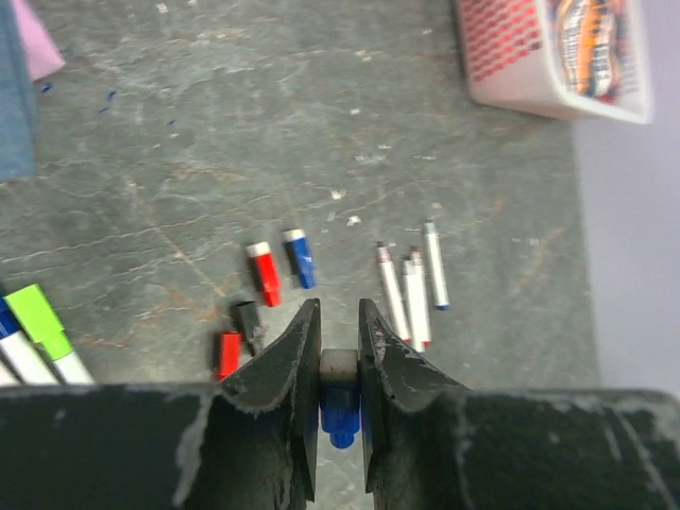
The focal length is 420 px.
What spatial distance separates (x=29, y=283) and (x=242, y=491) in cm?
19.7

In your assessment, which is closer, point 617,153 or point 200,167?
point 200,167

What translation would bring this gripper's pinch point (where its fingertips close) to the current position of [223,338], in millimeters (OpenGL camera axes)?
(-67, -28, -85)

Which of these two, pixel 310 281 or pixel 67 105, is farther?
pixel 310 281

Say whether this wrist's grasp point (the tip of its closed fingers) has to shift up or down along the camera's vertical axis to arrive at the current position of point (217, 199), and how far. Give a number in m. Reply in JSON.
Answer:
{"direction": "up", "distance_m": 0.053}

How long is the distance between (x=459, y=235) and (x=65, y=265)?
1.106 feet

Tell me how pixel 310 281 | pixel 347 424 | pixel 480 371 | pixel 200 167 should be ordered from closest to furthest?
pixel 347 424 → pixel 200 167 → pixel 310 281 → pixel 480 371

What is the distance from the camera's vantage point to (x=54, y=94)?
20.0 centimetres

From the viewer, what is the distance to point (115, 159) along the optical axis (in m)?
0.22

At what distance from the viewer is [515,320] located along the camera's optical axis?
485 mm

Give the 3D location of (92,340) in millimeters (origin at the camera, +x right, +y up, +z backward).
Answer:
(-125, -42, -203)

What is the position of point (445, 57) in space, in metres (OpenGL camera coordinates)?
(0.104, 0.206, -0.431)

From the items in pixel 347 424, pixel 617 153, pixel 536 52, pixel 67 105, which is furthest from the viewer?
pixel 617 153

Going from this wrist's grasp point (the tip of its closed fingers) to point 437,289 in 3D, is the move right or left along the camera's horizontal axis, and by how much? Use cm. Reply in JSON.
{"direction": "right", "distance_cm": 8.5}

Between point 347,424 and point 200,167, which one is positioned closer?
point 347,424

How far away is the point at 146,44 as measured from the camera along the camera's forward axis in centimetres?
23.0

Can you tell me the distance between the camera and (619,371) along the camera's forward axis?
26.56 inches

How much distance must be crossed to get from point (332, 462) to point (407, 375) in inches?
9.67

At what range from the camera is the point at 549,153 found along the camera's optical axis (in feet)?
1.94

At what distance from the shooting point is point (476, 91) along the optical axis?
1.446 ft

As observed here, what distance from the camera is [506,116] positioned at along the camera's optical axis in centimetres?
51.1

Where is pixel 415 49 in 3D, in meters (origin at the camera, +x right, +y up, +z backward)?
(0.067, 0.198, -0.398)

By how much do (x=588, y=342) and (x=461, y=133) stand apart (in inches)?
16.12

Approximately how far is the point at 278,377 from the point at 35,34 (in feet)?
0.64

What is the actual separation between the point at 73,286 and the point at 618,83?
633 mm

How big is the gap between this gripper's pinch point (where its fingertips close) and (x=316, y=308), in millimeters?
19

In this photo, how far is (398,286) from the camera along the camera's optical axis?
1.162ft
